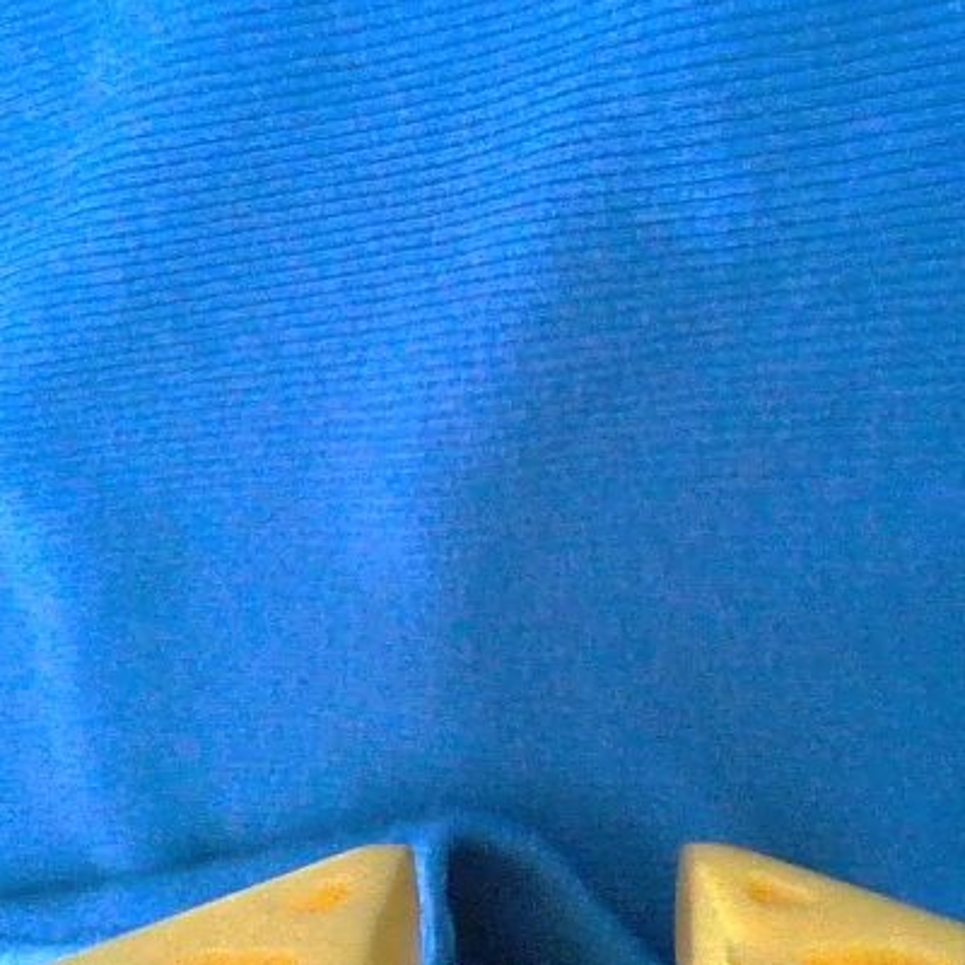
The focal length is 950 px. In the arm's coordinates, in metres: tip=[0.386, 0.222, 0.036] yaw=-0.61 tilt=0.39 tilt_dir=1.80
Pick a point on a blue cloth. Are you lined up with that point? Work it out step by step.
Blue cloth: at (544, 420)
Going straight down, the gripper lands at: (593, 804)
Error right in the picture ≈ -0.006 m
Error up in the picture ≈ 0.045 m
Picture right, in the arm's axes = (cos(yaw), sin(yaw)) = (cos(-0.61), sin(-0.61)) = (0.820, -0.573)
Picture up, in the arm's axes = (-sin(yaw), cos(yaw)) = (0.573, 0.820)
Move = error right × picture right + error up × picture up = -0.006 × (0.820, -0.573) + 0.045 × (0.573, 0.820) = (0.021, 0.040) m
New position = tip + move = (0.386, 0.222) + (0.021, 0.040) = (0.407, 0.262) m
Distance to move = √(0.021² + 0.040²) = 0.045 m
Lined up (within 0.02 m)? 0.045 ≥ 0.02, so no
